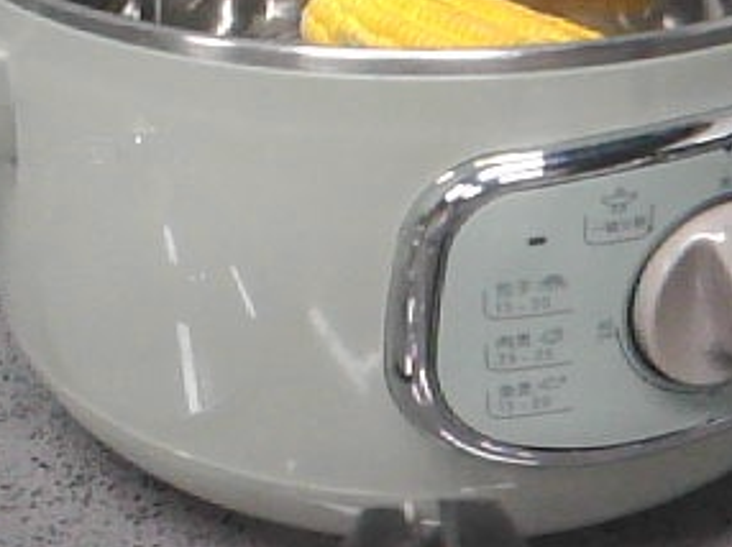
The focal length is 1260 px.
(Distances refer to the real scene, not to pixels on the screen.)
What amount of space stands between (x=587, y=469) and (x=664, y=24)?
18.7cm

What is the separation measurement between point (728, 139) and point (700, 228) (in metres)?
0.018

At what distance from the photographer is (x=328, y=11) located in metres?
0.408

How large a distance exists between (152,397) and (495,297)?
0.092m

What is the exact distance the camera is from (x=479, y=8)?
1.345ft

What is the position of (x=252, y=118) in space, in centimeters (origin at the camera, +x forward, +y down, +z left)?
(23.5, -2.9, 2.1)

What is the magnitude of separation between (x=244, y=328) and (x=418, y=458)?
0.155 feet

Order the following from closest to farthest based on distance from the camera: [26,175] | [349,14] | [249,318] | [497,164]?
[497,164] → [249,318] → [26,175] → [349,14]

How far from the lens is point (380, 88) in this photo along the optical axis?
0.226 m

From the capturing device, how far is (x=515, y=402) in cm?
25.0

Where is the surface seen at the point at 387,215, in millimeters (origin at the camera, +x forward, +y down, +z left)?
(237, -11, -4)

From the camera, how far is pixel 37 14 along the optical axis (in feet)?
0.841

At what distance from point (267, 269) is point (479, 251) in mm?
45

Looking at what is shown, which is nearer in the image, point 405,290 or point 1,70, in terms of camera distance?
point 405,290

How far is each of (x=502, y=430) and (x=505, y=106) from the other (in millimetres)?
68

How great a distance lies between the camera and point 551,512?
0.285 m

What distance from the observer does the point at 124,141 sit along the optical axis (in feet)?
0.827

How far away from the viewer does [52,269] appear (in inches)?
11.51

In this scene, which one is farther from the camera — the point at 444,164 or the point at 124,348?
the point at 124,348

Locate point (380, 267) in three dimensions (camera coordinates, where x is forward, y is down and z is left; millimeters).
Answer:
(243, -1, -3)

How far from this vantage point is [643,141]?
0.762 ft

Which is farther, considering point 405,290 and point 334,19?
point 334,19

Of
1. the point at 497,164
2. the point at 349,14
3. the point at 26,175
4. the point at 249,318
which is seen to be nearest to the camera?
the point at 497,164
